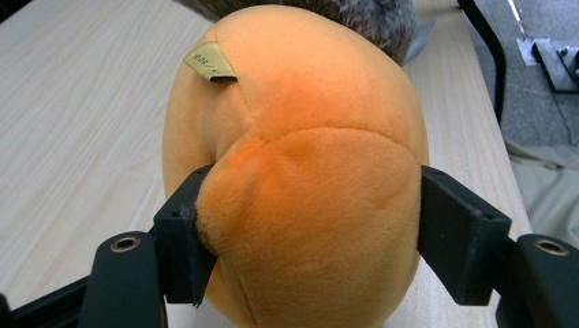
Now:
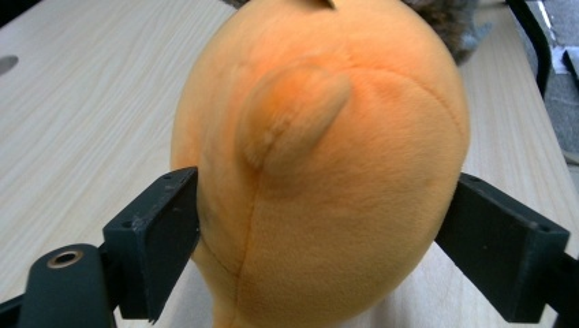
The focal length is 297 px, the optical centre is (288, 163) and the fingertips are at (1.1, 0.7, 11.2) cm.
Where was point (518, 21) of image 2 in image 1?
[472, 25]
